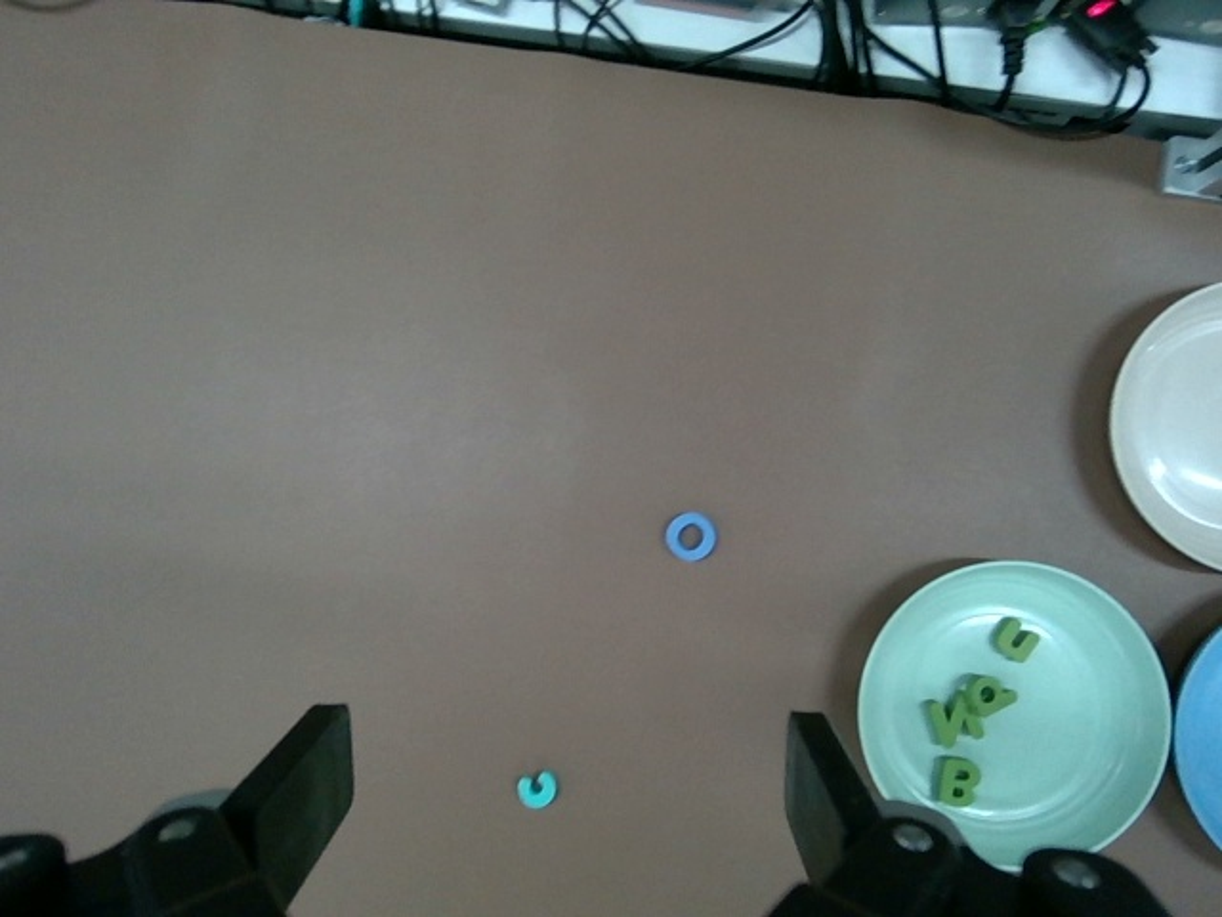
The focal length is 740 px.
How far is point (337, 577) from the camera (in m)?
0.53
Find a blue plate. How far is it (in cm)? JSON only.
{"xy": [1190, 721], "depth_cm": 48.4}
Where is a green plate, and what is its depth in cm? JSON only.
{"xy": [1072, 759], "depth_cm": 49.2}
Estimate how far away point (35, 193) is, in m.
0.55
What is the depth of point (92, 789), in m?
0.53
